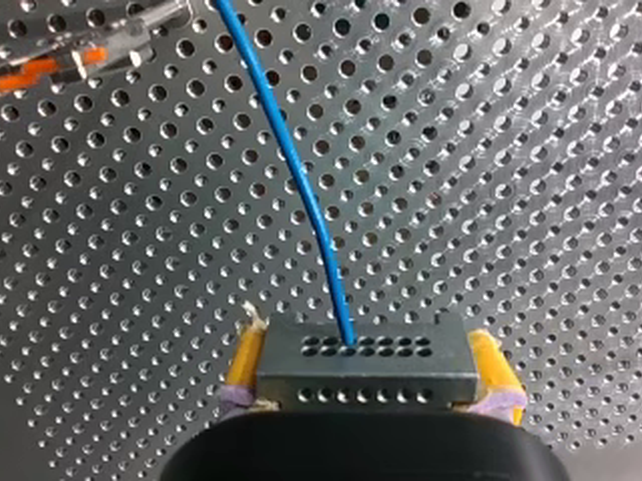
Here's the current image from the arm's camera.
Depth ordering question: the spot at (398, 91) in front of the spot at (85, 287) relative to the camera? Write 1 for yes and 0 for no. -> 1
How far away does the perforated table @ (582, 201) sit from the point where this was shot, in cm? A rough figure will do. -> The camera is 35 centimetres from the perforated table @ (582, 201).
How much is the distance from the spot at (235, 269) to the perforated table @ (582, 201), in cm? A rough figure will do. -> approx 21 centimetres
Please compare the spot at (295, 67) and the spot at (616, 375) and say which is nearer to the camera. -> The spot at (295, 67).
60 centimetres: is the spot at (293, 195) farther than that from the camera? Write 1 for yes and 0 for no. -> 0
